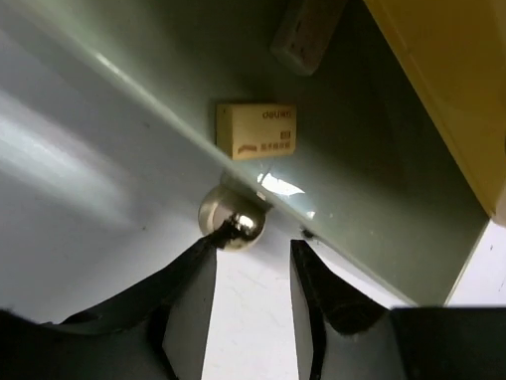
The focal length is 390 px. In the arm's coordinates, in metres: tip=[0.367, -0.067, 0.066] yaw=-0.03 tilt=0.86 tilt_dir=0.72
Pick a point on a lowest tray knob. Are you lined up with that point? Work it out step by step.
Lowest tray knob: at (232, 218)
Spot straight below the gripper: (181, 209)
Gap right in the picture: about -0.015 m, ignoring height (the point only appears right of the landing spot because of the viewpoint)
Gap up in the picture: about 0.018 m, ignoring height (the point only appears below the landing spot because of the viewpoint)
Picture right, in the arm's axes = (cos(yaw), sin(yaw)) = (cos(-0.03), sin(-0.03)) = (1.000, -0.030)
Picture up, in the arm's axes = (-sin(yaw), cos(yaw)) = (0.030, 1.000)
Move = gap right * picture right + gap up * picture up = -0.015 * (1.000, -0.030) + 0.018 * (0.030, 1.000) = (-0.014, 0.018) m
Target = tip + move = (0.367, -0.067) + (-0.014, 0.018) = (0.353, -0.049) m
Distance to move = sqrt((-0.014)^2 + 0.018^2) = 0.023 m
Lined up (within 0.02 m)? 0.023 >= 0.02, so no
